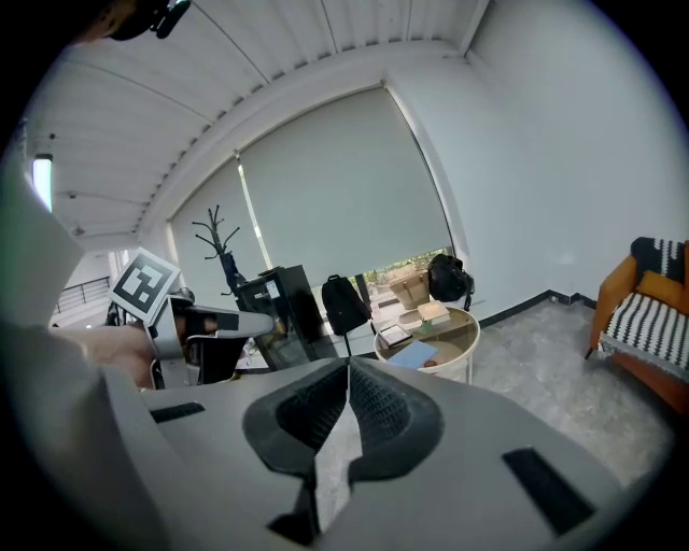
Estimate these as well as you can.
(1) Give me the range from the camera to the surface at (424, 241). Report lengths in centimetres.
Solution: 140.3 centimetres.
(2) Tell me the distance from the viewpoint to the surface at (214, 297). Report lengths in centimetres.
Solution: 190.1 centimetres.
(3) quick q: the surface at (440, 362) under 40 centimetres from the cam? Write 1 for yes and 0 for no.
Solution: 0
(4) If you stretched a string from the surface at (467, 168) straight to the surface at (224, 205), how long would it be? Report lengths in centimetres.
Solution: 258.1 centimetres.
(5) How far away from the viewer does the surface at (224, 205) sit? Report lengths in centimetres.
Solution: 163.0 centimetres.
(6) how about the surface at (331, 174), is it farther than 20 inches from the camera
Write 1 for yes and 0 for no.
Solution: 1
